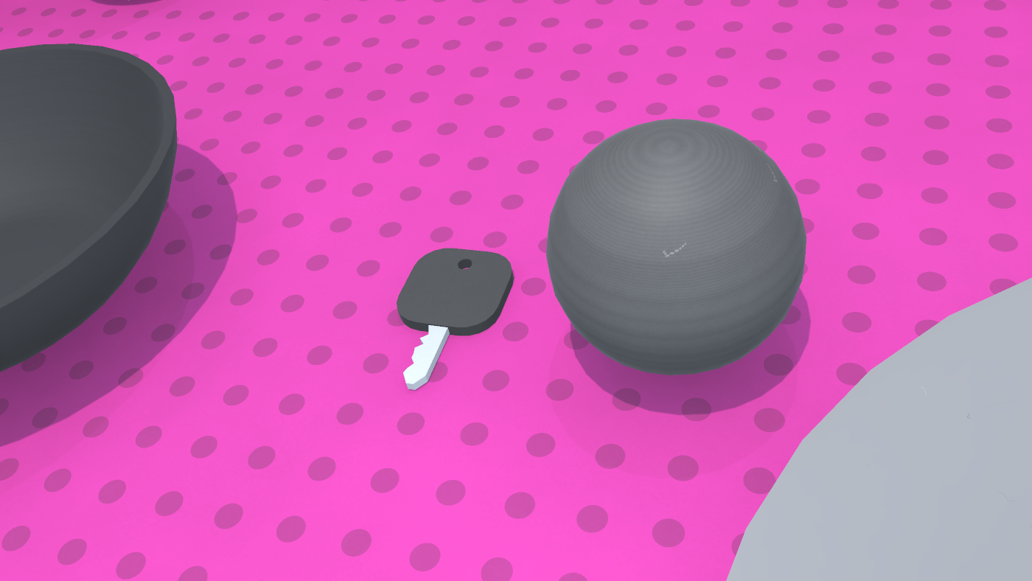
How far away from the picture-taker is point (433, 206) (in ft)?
0.949

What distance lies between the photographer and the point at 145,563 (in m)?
0.217

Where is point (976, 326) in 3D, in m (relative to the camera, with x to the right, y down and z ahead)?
(0.093, 0.007, 0.200)

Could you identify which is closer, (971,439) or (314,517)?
(971,439)

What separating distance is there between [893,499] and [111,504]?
171 millimetres

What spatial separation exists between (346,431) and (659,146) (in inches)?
3.92

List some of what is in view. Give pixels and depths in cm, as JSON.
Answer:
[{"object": "ball", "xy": [676, 246], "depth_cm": 19.2}]

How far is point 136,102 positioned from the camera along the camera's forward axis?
29.7 centimetres

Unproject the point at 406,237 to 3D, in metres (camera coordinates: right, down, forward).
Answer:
(-0.031, -0.015, 0.281)

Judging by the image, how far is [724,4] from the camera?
13.49 inches

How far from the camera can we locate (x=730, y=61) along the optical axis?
31.8cm

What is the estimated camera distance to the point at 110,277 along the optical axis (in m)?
0.248

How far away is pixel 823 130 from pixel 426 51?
0.143m

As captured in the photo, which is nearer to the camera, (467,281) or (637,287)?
(637,287)

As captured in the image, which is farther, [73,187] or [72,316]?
[73,187]

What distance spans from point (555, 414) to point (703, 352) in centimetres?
4.2

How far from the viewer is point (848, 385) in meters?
0.221

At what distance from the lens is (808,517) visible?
0.582 feet
